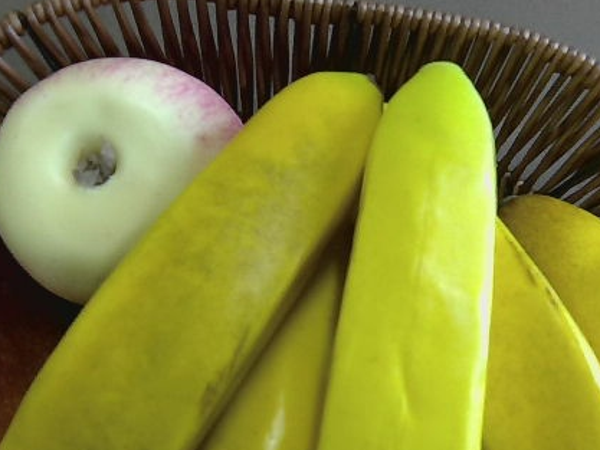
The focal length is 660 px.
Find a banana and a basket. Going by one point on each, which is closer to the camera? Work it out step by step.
Banana: pixel (294, 150), depth: about 16.3 cm
Basket: pixel (584, 140), depth: about 23.4 cm
Comparison: 16.3 < 23.4
Answer: banana
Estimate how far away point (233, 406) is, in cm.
16.1
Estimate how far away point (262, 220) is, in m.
0.158
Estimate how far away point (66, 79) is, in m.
0.187
